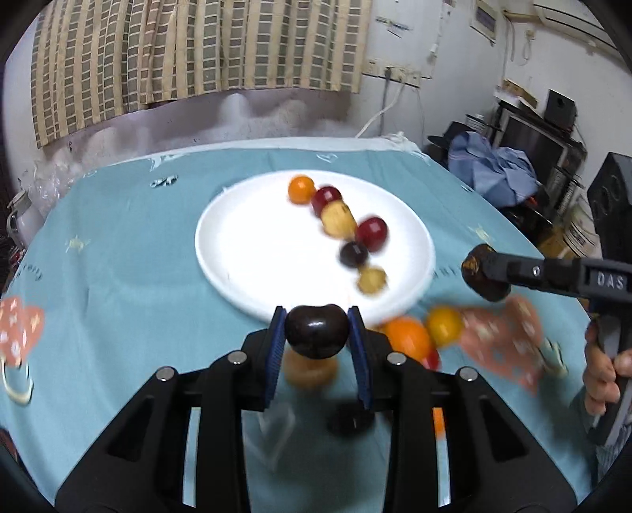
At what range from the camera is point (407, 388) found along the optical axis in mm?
61

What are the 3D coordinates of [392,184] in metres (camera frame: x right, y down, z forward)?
(0.135, -0.116, 0.402)

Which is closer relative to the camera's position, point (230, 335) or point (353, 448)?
point (353, 448)

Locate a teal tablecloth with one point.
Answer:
(119, 257)

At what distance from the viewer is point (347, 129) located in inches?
40.32

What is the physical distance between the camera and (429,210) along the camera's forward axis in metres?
0.350

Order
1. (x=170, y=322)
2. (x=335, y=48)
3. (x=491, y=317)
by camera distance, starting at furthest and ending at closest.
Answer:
(x=335, y=48)
(x=491, y=317)
(x=170, y=322)

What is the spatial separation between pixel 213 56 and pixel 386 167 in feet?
2.276

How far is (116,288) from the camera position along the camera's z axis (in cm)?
18.9

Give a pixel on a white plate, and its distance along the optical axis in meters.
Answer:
(253, 253), 0.250 meters

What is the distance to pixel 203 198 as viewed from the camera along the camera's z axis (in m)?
0.317

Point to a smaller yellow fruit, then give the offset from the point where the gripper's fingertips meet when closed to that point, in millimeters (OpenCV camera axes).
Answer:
(444, 326), offset (109, 28, 45)

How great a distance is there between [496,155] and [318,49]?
39.06 inches

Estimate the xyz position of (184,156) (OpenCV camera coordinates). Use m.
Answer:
(-0.275, -0.197, 0.427)

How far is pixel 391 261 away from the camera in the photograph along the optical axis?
259 mm

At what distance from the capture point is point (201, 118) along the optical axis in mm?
795

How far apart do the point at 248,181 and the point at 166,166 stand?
0.758ft

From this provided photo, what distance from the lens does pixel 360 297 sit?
0.219 meters

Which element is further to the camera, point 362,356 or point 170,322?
point 170,322

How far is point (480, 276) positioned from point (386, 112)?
112.2cm
